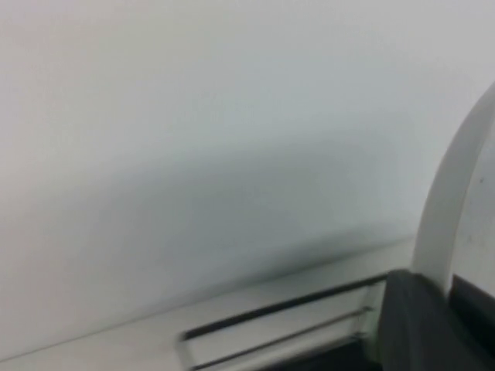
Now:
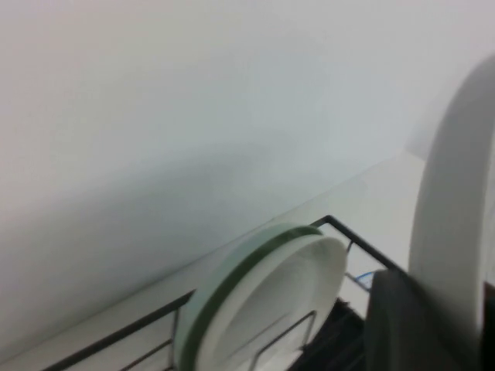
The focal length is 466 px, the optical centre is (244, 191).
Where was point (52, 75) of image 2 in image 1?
[306, 51]
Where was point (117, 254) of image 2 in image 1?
[314, 221]
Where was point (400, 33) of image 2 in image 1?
out of view
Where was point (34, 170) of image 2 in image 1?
[271, 134]
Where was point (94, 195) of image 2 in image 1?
[310, 164]
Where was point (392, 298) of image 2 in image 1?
on the gripper
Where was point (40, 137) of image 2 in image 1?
[283, 106]
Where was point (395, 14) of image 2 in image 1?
out of view
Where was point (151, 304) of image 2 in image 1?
[332, 274]
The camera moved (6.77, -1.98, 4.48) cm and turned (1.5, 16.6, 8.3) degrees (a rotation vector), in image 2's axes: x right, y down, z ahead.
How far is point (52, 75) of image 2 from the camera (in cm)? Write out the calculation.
Same point in image 1: (306, 51)
Lens distortion: small
Without the rotation = (306, 51) rotated by (-1.5, -16.6, -8.3) degrees = (150, 65)
Disparity in x = 150 − 52 = 98 px
Pixels from centre = 150 − 244 = -94 px
Depth = (focal length × move right − pixels from centre × move ahead) ÷ disparity = (466 × 6.77 − (-94) × 4.48) ÷ 98 = (3154.82 − (-421.12)) ÷ 98 = 3575.94 ÷ 98 = 36.5 cm
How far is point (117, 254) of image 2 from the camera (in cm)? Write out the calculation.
Same point in image 1: (314, 221)
Lens distortion: small
Without the rotation = (314, 221) rotated by (-1.5, -16.6, -8.3) degrees = (183, 233)
Disparity in x = 183 − 117 = 66 px
Pixels from centre = 183 − 244 = -61 px
Depth = (focal length × move right − pixels from centre × move ahead) ÷ disparity = (466 × 6.77 − (-61) × 4.48) ÷ 66 = (3154.82 − (-273.28)) ÷ 66 = 3428.1 ÷ 66 = 51.9 cm
